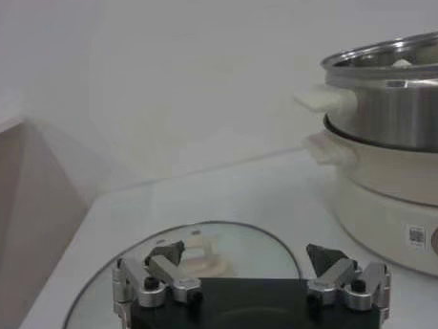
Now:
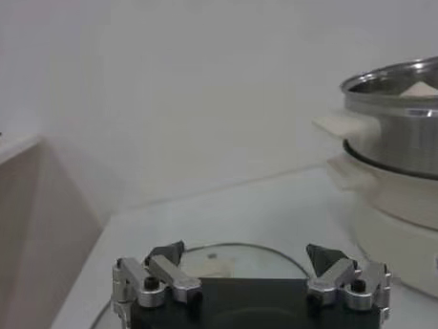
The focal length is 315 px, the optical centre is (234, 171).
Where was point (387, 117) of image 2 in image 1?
[365, 89]
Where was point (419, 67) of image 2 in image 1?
[400, 45]
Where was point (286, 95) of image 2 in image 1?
[272, 75]
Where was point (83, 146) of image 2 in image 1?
[68, 127]
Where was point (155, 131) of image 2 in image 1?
[140, 111]
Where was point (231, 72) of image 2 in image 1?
[217, 51]
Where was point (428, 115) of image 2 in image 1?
[405, 86]
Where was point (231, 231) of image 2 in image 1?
[215, 210]
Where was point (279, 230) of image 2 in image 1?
[262, 209]
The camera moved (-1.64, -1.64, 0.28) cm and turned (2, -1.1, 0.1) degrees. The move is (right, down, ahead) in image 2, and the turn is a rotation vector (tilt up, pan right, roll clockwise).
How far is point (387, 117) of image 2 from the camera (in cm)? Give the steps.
In image 1: (365, 89)
Lens distortion: small
With the camera's turn undone = (365, 89) rotated by (-2, 1.1, -0.1) degrees = (371, 100)
Shift in y = 100 − 117 = -17 px
Pixels from centre = 100 − 171 = -71 px
Depth = (focal length × move down − pixels from centre × move ahead) ÷ shift = (315 × (-1.64) − (-71) × 0.28) ÷ (-17) = (-516.6 − (-19.88)) ÷ (-17) = -496.72 ÷ (-17) = 29.2 cm
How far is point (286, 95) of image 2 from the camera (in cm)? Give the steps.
In image 1: (272, 75)
Lens distortion: small
With the camera's turn undone = (272, 75) rotated by (-2, 1.1, -0.1) degrees = (278, 87)
Shift in x = 278 − 286 = -8 px, too small to triangulate
Depth by eye ≈ 64.5 cm
